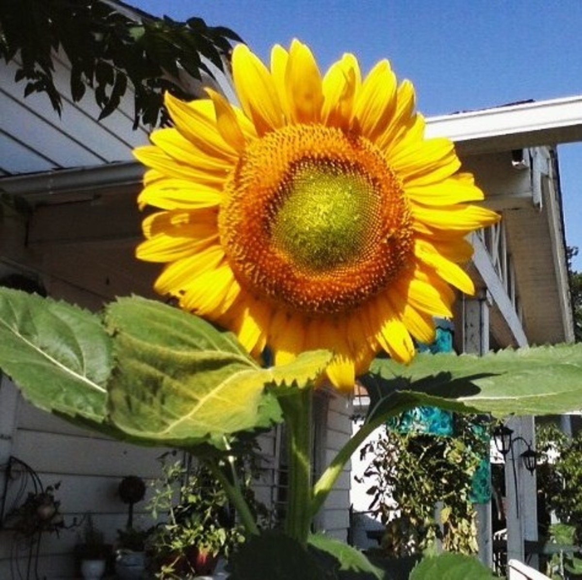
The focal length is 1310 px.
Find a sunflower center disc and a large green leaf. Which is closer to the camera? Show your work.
Sunflower center disc: at (314, 221), depth ≈ 94.5 cm
Large green leaf: at (189, 376), depth ≈ 83.6 cm
Comparison: 83.6 < 94.5
Closer to the camera: large green leaf
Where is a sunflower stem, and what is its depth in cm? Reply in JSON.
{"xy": [299, 462], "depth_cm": 103.8}
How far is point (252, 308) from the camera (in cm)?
98.2
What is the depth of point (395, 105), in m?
0.996
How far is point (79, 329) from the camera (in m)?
0.960
